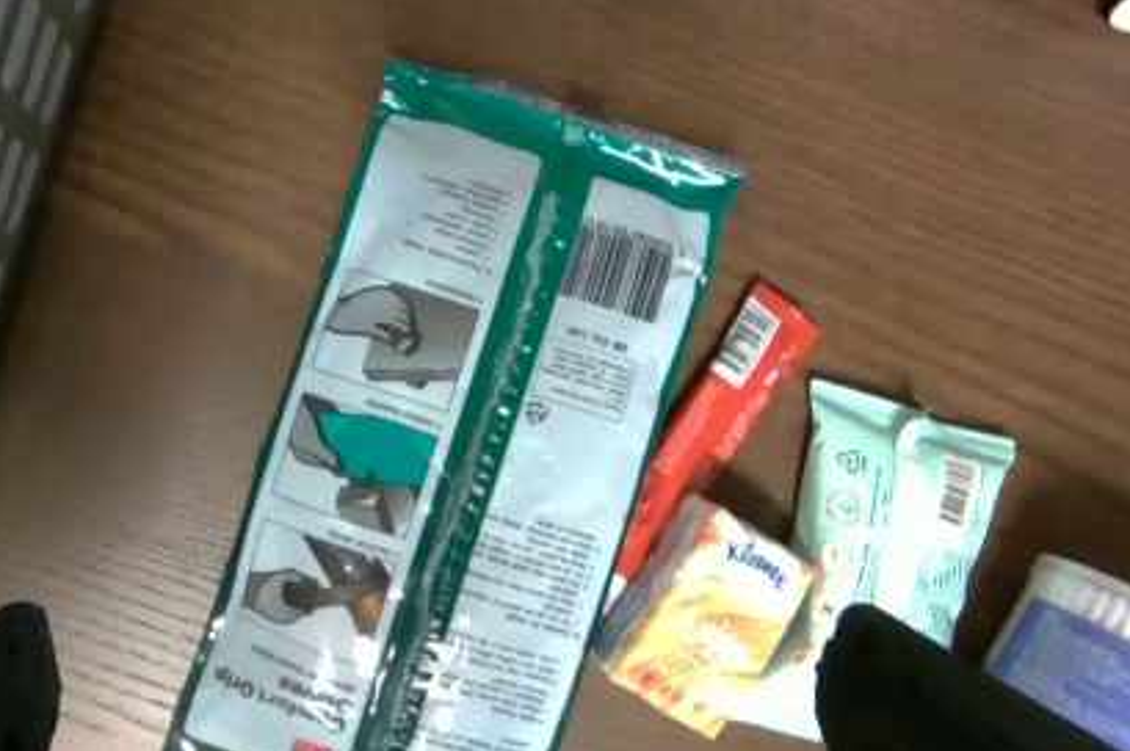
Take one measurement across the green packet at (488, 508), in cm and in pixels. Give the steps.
Actual span: about 13.1 cm
Edge pixels: (268, 437), (614, 550)
Span in pixels = sqrt((614 - 268)^2 + (550 - 437)^2) = 364 px
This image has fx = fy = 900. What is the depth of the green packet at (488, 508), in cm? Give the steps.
Depth = focal length * actual span / span in pixels = 900 * 13.1 / 364 = 32.4 cm
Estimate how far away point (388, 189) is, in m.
0.326
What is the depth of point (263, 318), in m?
0.337
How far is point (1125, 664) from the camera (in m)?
0.294
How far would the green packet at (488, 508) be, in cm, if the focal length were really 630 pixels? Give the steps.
Depth = focal length * actual span / span in pixels = 630 * 13.1 / 364 = 22.7 cm
